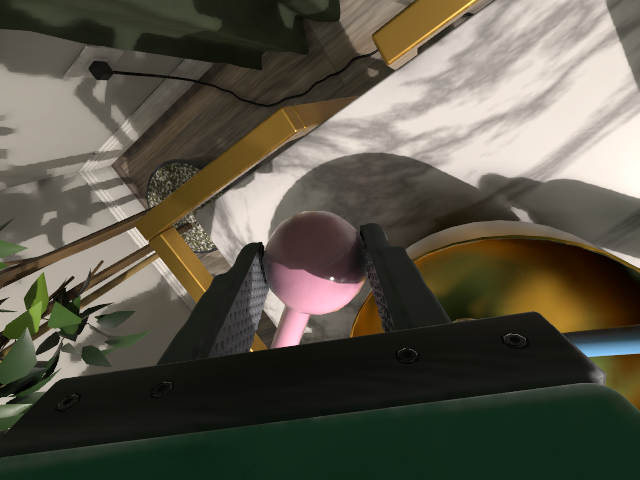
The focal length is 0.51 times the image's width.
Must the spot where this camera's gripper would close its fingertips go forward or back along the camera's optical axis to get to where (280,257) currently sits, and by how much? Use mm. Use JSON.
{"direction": "back", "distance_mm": 31}

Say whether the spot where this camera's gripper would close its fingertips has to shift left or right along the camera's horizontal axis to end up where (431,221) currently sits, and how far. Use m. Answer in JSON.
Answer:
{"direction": "right", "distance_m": 0.090}

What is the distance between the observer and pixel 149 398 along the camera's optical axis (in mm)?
67

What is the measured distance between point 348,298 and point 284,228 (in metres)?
0.046

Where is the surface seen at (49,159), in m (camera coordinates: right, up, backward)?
(-0.697, 0.207, -0.863)

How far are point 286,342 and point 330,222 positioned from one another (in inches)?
3.16

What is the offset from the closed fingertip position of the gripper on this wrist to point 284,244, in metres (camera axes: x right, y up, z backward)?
(-0.013, 0.005, 0.031)

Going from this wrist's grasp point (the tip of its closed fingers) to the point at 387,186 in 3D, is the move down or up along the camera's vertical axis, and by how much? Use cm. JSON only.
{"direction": "up", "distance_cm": 4.9}

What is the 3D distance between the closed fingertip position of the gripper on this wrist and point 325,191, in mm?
100

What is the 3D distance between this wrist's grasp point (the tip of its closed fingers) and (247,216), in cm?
13.6

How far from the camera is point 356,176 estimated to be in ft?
0.859

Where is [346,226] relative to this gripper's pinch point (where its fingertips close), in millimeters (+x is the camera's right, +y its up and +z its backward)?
(16, 14, 22)

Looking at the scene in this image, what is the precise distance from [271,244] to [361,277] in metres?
0.047

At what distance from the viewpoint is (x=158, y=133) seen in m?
1.055

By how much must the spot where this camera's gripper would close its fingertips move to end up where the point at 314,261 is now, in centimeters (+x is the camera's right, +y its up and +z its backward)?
(0.1, -0.2, 3.7)

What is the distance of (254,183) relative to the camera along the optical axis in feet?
0.944

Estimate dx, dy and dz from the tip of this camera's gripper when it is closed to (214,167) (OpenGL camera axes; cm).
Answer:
(-7.0, 5.7, -4.6)

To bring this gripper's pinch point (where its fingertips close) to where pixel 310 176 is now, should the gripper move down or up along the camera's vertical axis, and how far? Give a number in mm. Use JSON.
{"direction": "up", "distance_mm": 59}

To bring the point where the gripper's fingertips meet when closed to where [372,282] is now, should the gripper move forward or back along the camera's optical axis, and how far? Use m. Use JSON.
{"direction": "back", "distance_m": 0.039}

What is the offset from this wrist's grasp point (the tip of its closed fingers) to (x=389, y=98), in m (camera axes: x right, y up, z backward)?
(0.051, 0.106, -0.048)
